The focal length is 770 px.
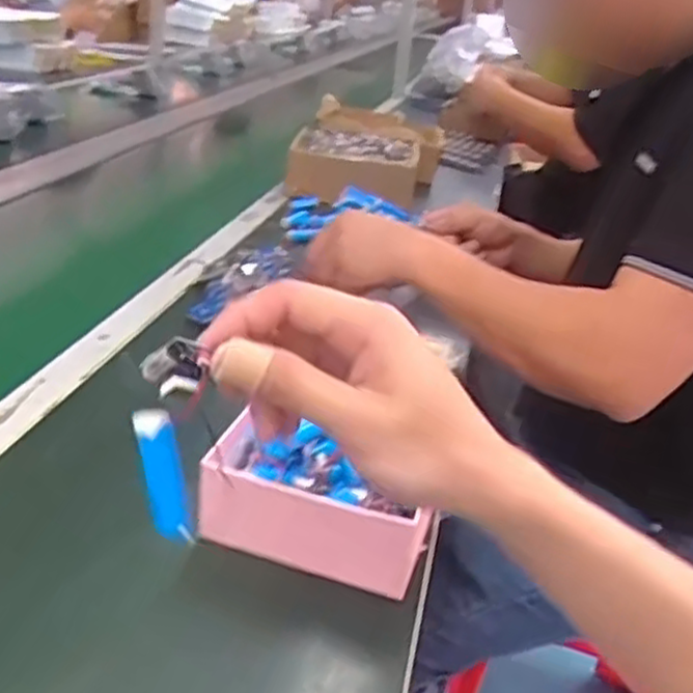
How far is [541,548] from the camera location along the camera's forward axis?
0.317 meters

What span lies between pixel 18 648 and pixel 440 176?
1.033 metres

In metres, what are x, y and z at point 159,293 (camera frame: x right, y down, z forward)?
(-0.191, -0.055, 0.789)

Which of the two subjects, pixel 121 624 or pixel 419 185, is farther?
pixel 419 185

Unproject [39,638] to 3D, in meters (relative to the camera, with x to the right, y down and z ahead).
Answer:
(-0.186, 0.177, 0.474)

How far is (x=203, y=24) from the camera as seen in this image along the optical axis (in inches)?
97.66

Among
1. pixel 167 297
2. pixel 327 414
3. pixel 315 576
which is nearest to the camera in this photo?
pixel 327 414

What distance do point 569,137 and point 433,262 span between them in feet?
2.448

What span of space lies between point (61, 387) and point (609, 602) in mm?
446

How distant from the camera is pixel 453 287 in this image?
2.298 ft

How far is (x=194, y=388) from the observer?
29.6 cm

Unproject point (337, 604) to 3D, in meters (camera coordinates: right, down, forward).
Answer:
(-0.005, 0.156, 0.472)

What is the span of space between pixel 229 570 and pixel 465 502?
223 mm

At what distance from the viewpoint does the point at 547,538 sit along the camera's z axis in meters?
0.315

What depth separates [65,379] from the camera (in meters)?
0.626

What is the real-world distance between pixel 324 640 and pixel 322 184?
769 millimetres

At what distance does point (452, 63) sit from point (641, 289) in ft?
5.120

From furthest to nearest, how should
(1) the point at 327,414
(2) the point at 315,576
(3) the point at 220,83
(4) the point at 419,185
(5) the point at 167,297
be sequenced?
(3) the point at 220,83 > (4) the point at 419,185 > (5) the point at 167,297 > (2) the point at 315,576 > (1) the point at 327,414

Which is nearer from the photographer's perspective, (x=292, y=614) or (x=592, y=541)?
(x=592, y=541)

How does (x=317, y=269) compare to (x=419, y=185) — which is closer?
(x=317, y=269)

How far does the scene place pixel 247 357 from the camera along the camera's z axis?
0.292m

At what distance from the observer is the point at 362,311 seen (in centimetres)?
30.3

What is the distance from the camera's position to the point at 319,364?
30.4cm
